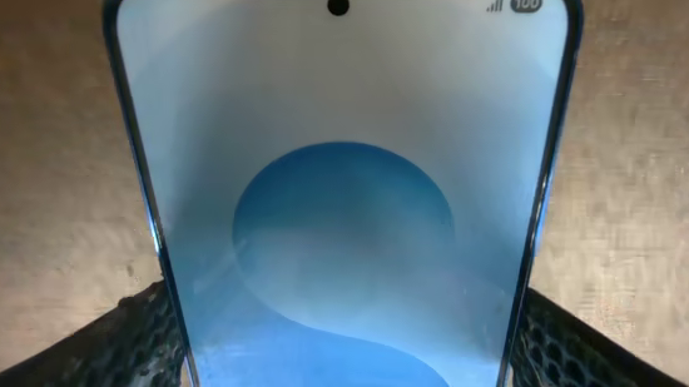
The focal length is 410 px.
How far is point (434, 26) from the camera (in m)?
0.061
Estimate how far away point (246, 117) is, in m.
0.068
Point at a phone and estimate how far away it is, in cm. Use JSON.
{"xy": [345, 94], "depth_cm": 6.6}
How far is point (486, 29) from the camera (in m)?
0.061
